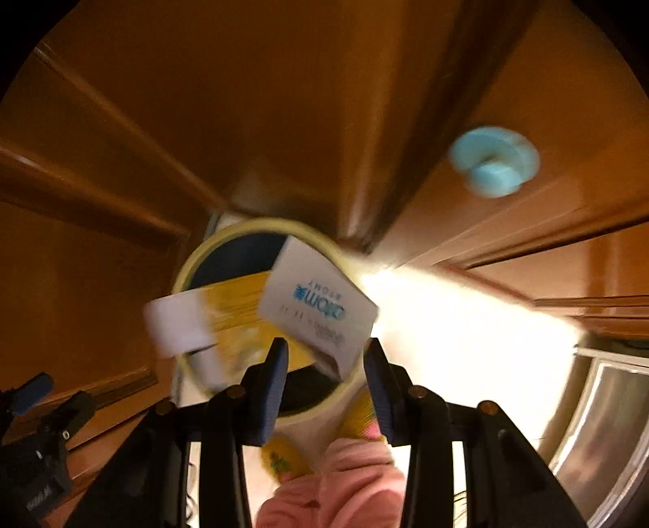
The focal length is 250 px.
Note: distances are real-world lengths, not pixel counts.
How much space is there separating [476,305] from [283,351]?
492 millimetres

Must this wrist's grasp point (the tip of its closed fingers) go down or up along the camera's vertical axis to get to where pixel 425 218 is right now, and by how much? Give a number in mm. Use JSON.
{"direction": "up", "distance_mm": 80}

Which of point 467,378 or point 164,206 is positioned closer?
point 164,206

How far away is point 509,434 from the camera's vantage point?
0.166ft

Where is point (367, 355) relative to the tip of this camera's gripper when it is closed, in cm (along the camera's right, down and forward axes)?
(1.9, -0.1, -1.9)

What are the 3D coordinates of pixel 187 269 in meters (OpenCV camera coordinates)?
(-0.167, -0.012, 0.270)

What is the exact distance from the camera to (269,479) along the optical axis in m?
0.47

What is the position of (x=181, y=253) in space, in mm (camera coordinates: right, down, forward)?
(-260, -47, 396)

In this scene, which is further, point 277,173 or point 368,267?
point 368,267

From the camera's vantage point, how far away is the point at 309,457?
47.0cm

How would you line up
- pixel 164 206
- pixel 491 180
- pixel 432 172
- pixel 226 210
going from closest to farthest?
pixel 491 180
pixel 432 172
pixel 164 206
pixel 226 210

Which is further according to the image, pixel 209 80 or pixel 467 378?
pixel 467 378

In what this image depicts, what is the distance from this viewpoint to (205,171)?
0.769 ft

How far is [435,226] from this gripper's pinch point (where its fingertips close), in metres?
0.12

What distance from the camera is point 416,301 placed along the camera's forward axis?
473 mm

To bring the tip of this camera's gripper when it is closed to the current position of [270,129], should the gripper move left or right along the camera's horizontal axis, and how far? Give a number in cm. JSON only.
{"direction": "left", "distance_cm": 3.4}

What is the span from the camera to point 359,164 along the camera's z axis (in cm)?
13.9

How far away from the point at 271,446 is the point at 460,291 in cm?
52.7

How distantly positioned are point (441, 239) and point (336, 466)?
0.44 m

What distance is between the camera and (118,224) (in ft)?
0.76

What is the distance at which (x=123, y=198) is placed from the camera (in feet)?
0.74

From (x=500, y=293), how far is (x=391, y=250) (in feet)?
0.92

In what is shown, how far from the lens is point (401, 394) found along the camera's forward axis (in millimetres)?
78

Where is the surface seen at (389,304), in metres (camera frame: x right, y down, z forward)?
(0.127, 0.050, 0.477)

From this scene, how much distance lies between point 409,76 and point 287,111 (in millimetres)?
67

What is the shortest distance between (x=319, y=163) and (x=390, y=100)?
0.276 feet

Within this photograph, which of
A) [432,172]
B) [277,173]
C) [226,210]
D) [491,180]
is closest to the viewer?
[491,180]
